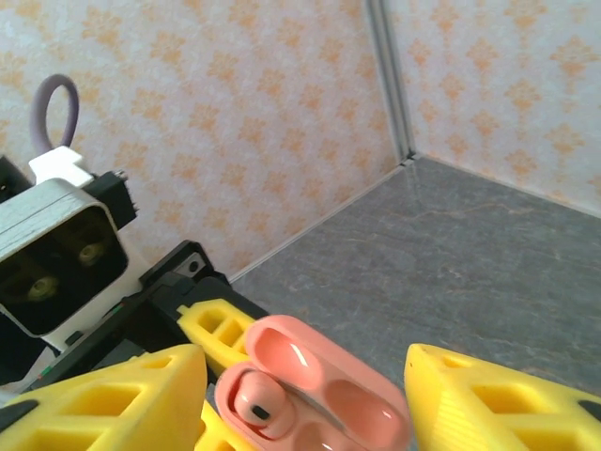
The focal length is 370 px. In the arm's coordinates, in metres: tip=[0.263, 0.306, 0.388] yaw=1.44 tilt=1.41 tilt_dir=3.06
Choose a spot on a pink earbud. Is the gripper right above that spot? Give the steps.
Pink earbud: pixel (264, 406)
Spot straight below the gripper: (340, 422)
Error right in the image ≈ -0.021 m
Error up in the image ≈ 0.003 m
Image right, in the arm's axes = (cos(yaw), sin(yaw)) = (cos(1.44), sin(1.44)) = (0.130, 0.991)
Image up, in the arm's axes = (-sin(yaw), cos(yaw)) = (-0.991, 0.130)
Move = error right * image right + error up * image up = -0.021 * (0.130, 0.991) + 0.003 * (-0.991, 0.130) = (-0.006, -0.020) m
Goal = tip + move = (0.263, 0.306) + (-0.006, -0.020) = (0.257, 0.286) m
Distance to move = sqrt((-0.006)^2 + (-0.020)^2) = 0.021 m
Lined up (within 0.02 m)? 0.021 >= 0.02, so no
